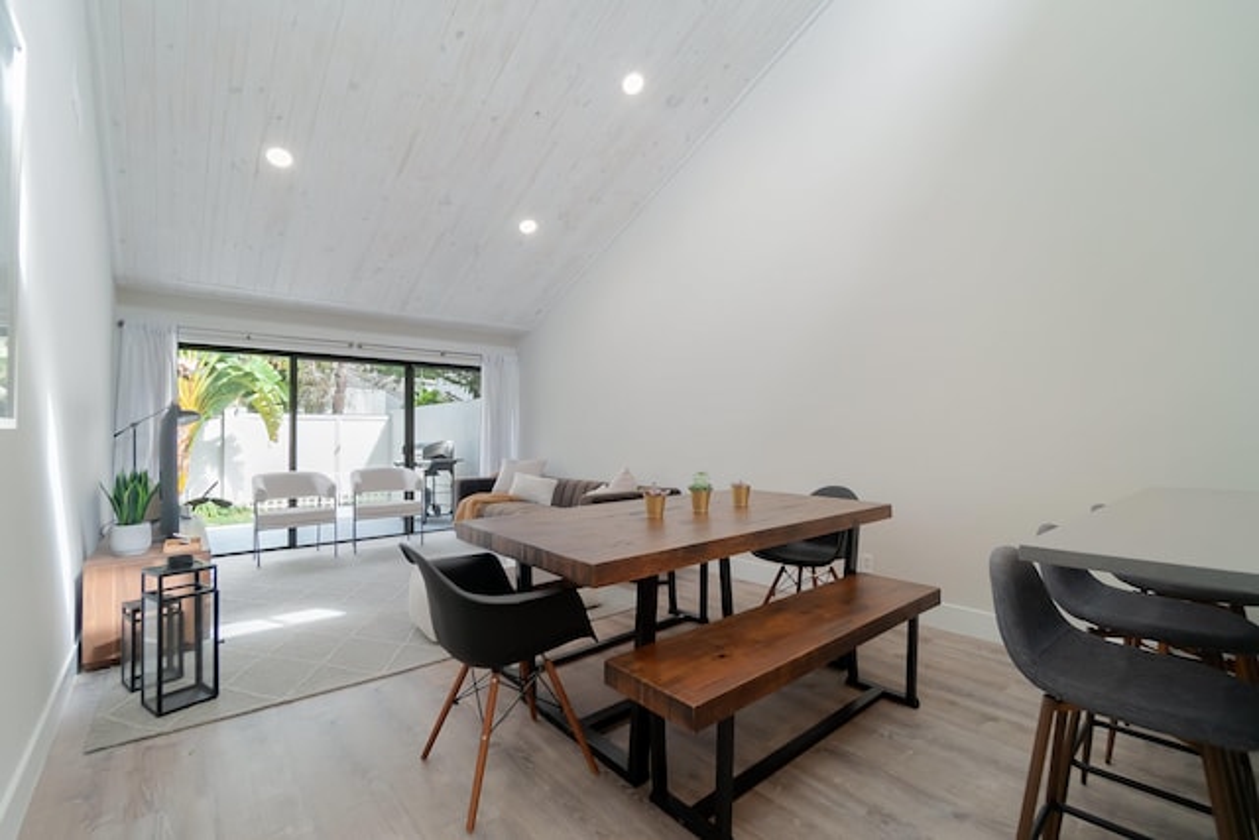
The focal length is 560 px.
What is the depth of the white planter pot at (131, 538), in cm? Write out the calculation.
Edge pixels: (108, 538), (153, 538)
Actual span ~ 22.7 cm
Apparent span = 153 - 108 = 45 px
Distance from the camera = focal length * actual span / apparent span = 560 * 22.7 / 45 = 282.5 cm
